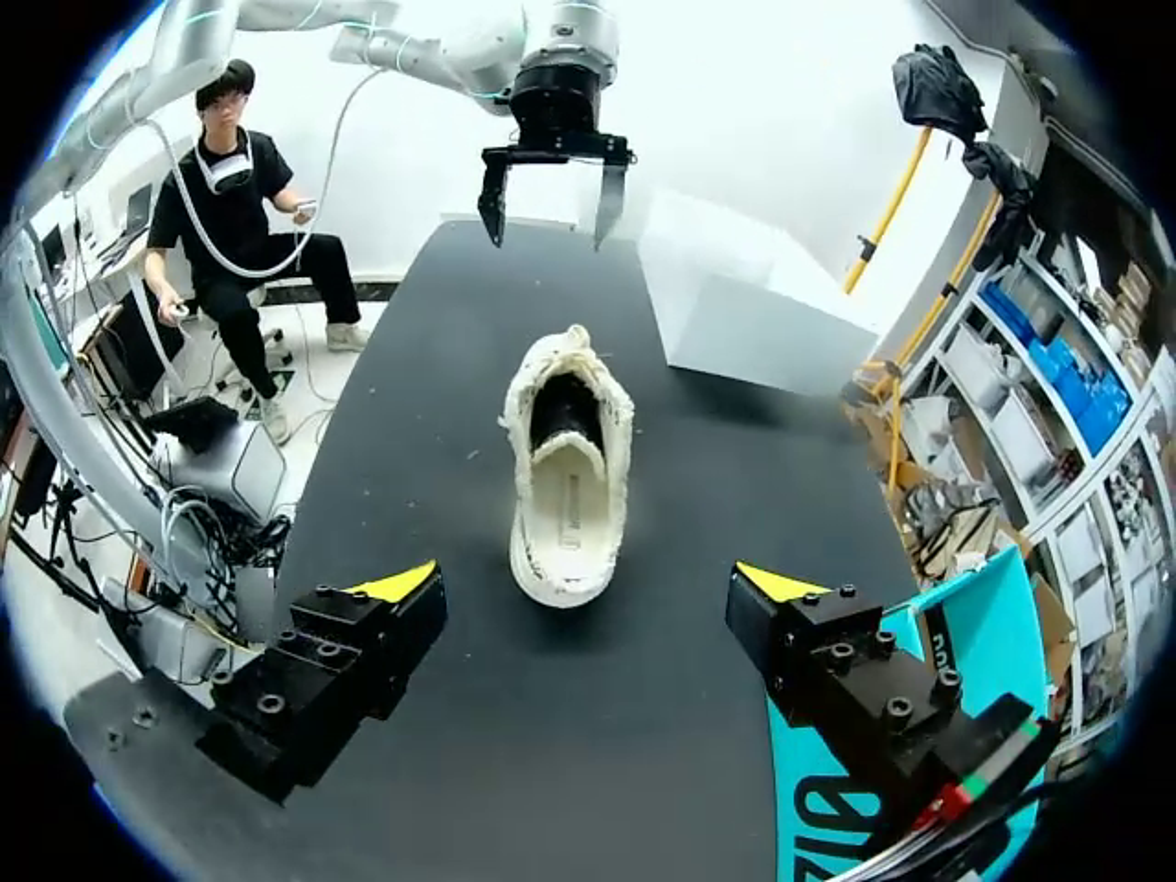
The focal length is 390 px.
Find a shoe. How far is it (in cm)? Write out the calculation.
Location: (565, 421)
Edges: (517, 462), (627, 471)
Size in the image = √((627 − 517)² + (471 − 462)²) = 110 px
Physical size ≈ 7.5 cm
Distance = focal length × physical size ÷ size in the image = 390 × 7.5 ÷ 110 = 26.6 cm
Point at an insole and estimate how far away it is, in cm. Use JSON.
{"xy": [570, 531], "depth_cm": 28.1}
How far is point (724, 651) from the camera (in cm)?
26.4
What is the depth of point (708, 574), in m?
0.307
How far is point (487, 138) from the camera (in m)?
1.136
